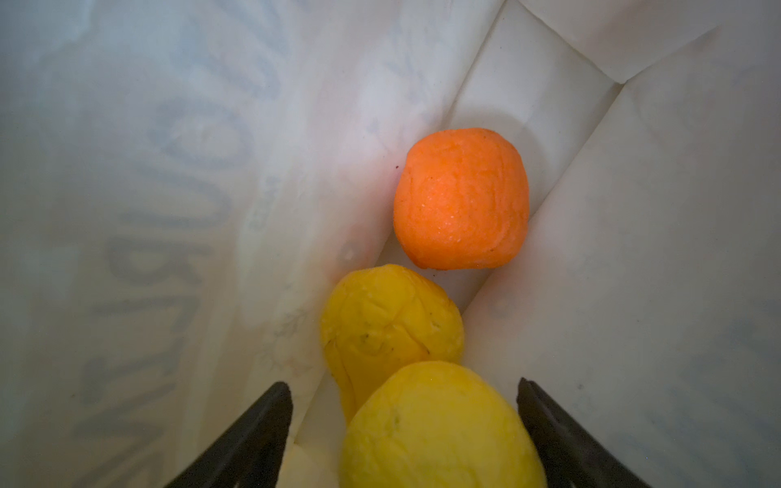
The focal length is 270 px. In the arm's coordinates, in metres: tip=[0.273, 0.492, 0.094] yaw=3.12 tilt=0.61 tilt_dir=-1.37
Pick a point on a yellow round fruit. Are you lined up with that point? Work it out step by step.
Yellow round fruit: pixel (435, 432)
Going straight down, the gripper lands at: (398, 396)
Offset right in the image ≈ 0.013 m
Offset up in the image ≈ 0.001 m
Image right, in the arm's axes = (cos(yaw), sin(yaw)) = (cos(3.12), sin(3.12)) = (-1.000, 0.022)
Image up, in the arm's axes = (-sin(yaw), cos(yaw)) = (-0.022, -1.000)
Move = offset right × image right + offset up × image up = 0.013 × (-1.000, 0.022) + 0.001 × (-0.022, -1.000) = (-0.013, -0.001) m
Goal = tip + move = (0.273, 0.492) + (-0.013, -0.001) = (0.260, 0.491) m
Distance to move = √((-0.013)² + (-0.001)²) = 0.013 m
Lined up (within 0.02 m)? 0.013 < 0.02, so yes
